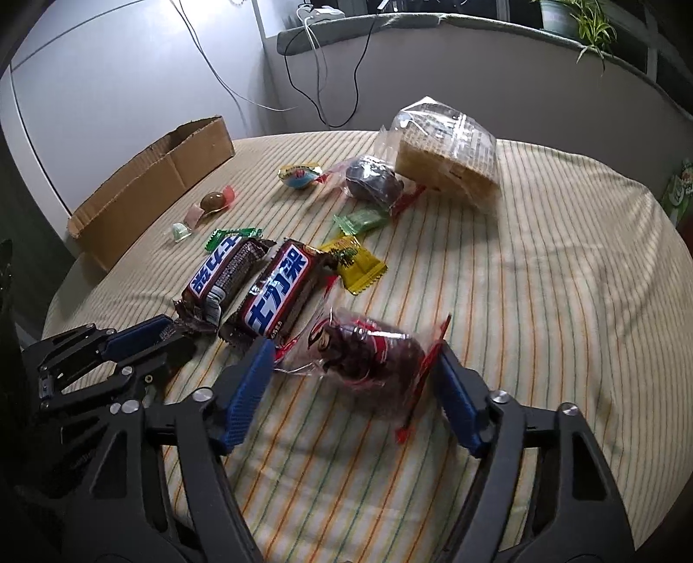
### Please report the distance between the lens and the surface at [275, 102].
~63.8 centimeters

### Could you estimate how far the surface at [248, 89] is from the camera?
~53.4 centimeters

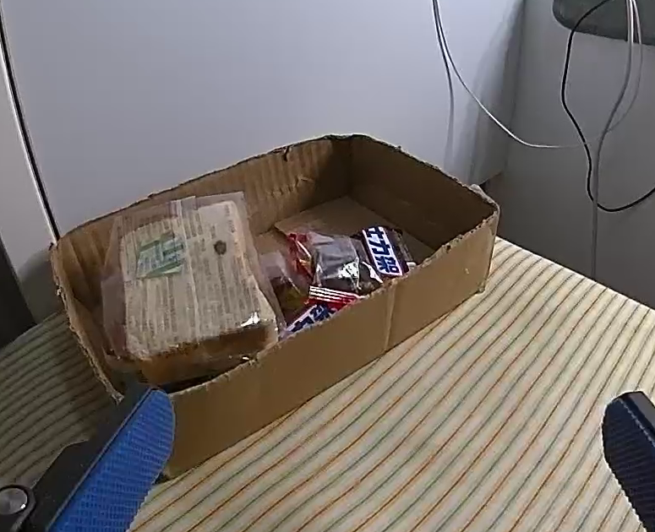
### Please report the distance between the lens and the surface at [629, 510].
~20.9 centimeters

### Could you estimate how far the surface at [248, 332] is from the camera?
~25.9 centimeters

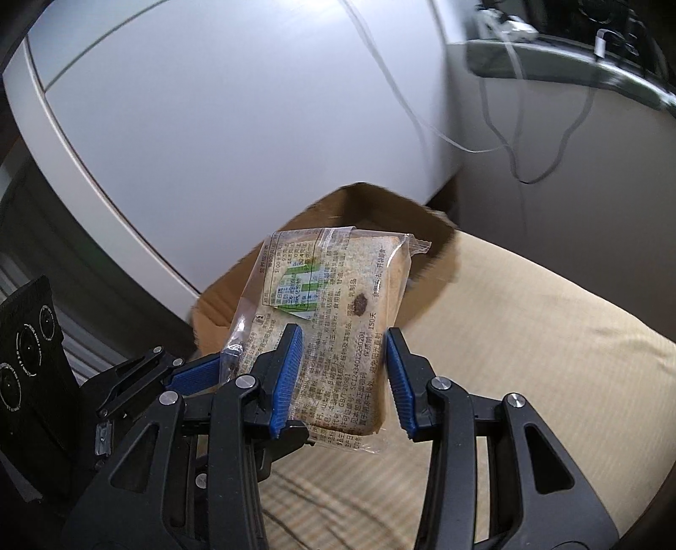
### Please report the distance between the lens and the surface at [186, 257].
~27.1 centimeters

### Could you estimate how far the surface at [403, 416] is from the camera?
~7.5 centimeters

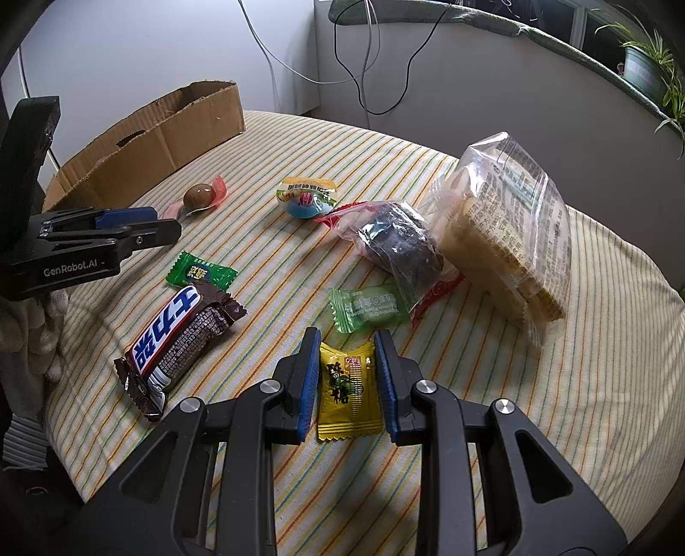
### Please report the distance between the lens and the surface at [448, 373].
~11.3 centimeters

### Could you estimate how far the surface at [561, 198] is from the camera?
~13.3 centimeters

